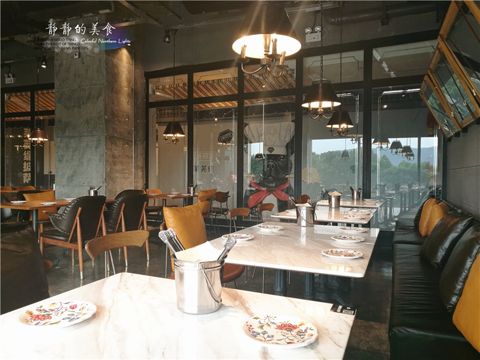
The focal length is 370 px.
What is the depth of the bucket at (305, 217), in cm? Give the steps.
Edges: (305, 206), (305, 226)
Actual size ≈ 13.0 cm
Size in pixels = 226 - 206 = 20 px
Depth = focal length × actual size / size in pixels = 370 × 13.0 / 20 = 240.5 cm
